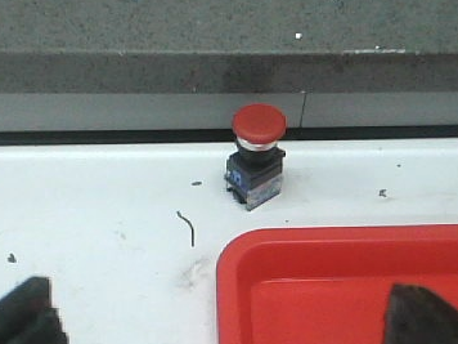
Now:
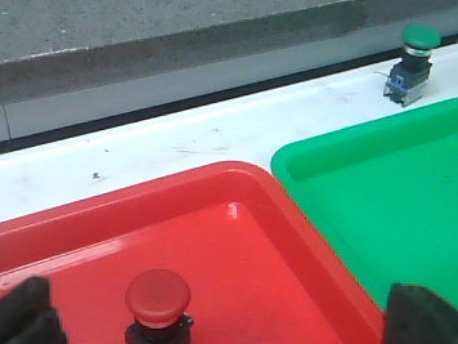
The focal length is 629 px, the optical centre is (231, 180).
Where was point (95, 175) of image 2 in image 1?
[382, 193]
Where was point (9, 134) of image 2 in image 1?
[300, 123]
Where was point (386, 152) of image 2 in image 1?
out of view
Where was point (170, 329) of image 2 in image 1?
out of view
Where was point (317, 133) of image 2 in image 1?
out of view
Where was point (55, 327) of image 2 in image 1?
on the gripper
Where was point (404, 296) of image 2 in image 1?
on the gripper
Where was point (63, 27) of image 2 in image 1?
[394, 21]
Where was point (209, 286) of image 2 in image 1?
out of view
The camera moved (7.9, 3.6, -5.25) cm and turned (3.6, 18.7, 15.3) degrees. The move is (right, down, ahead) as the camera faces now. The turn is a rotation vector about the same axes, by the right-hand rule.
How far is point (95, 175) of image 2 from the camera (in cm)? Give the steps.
Match in image 1: (382, 193)
Lens distortion: small
Without the rotation = (382, 193) rotated by (-3.6, -18.7, -15.3) degrees = (180, 219)
Parallax in x = 180 - 95 = 85 px
Pixels from centre = 180 - 231 = -51 px
Depth = (focal length * move right - pixels from centre * move ahead) / parallax = (629 * 7.9 - (-51) * (-5.25)) / 85 = (4969.1 - 267.75) / 85 = 4701.35 / 85 = 55.3 cm
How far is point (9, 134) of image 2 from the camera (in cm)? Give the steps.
Match in image 1: (300, 123)
Lens distortion: small
Without the rotation = (300, 123) rotated by (-3.6, -18.7, -15.3) degrees = (82, 173)
Parallax in x = 82 - 9 = 73 px
Pixels from centre = 82 - 231 = -149 px
Depth = (focal length * move right - pixels from centre * move ahead) / parallax = (629 * 7.9 - (-149) * (-5.25)) / 73 = (4969.1 - 782.25) / 73 = 4186.85 / 73 = 57.4 cm
